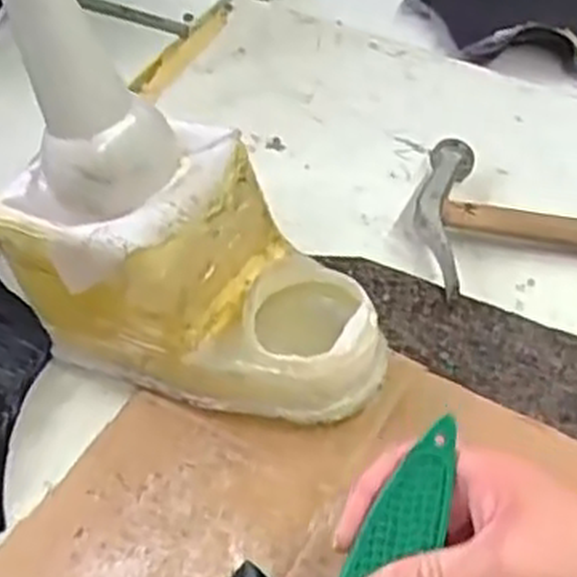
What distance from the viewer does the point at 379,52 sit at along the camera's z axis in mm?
776

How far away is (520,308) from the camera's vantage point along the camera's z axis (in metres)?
0.59

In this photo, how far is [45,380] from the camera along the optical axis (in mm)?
567

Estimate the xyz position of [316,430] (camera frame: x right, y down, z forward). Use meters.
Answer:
(0.016, 0.079, 0.497)

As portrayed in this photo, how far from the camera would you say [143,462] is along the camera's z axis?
49.8 cm

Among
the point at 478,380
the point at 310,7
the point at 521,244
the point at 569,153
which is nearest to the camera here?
the point at 478,380

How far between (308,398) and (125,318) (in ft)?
0.35

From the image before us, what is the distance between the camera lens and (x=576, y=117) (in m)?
0.71

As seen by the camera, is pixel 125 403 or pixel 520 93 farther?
pixel 520 93

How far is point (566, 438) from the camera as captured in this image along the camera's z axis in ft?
1.62

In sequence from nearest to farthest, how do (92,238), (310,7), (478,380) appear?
(92,238)
(478,380)
(310,7)

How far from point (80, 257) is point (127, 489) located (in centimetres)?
12.7

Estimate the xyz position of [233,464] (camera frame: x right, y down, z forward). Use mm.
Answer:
(-30, 96, 492)

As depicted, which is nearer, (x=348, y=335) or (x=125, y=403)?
(x=348, y=335)

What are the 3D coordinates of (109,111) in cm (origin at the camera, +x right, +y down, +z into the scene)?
(-9.0, -9.0, 46.4)

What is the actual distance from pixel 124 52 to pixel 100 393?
396 millimetres

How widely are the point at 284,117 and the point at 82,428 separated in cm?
29.8

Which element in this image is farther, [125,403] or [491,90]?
[491,90]

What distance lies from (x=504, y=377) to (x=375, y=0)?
466mm

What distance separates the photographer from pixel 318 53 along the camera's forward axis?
784 mm

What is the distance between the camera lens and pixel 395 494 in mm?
354

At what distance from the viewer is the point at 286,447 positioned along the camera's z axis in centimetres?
49.5

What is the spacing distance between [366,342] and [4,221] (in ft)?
0.67
